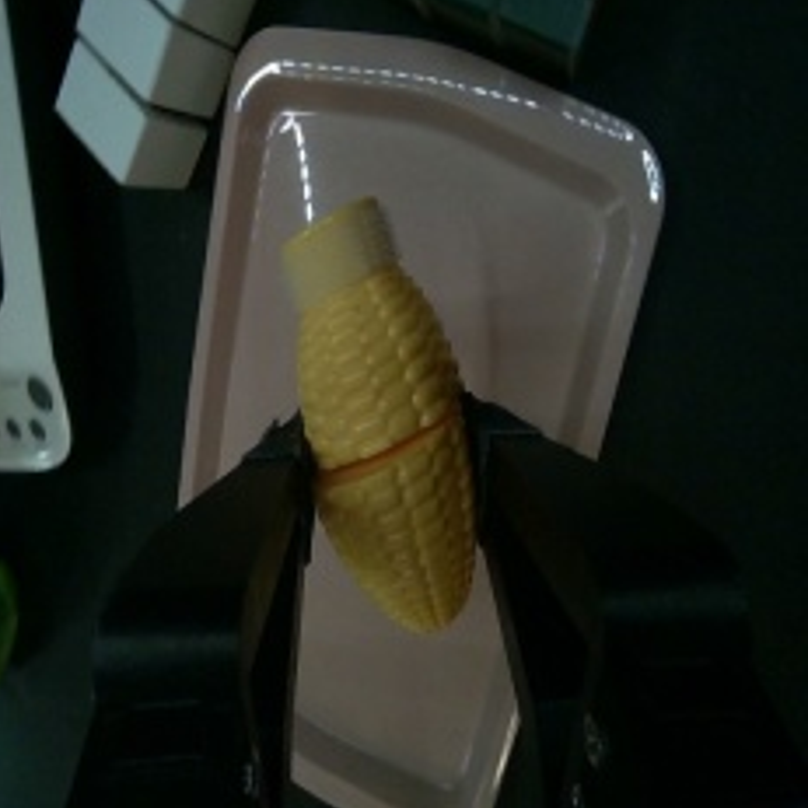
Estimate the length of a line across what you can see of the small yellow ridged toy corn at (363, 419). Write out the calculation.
Real size: about 3.4 cm
Opposite edges: (304, 428), (460, 406)
Size in pixels = sqrt((460 - 304)^2 + (428 - 406)^2) = 158 px
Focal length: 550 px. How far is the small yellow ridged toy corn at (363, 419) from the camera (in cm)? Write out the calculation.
Distance = focal length * real size / size in pixels = 550 * 3.4 / 158 = 11.8 cm
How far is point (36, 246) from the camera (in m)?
0.213
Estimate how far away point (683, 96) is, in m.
0.161
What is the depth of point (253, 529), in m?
0.088
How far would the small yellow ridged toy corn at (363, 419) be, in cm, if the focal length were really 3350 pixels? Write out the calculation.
Distance = focal length * real size / size in pixels = 3350 * 3.4 / 158 = 72.1 cm
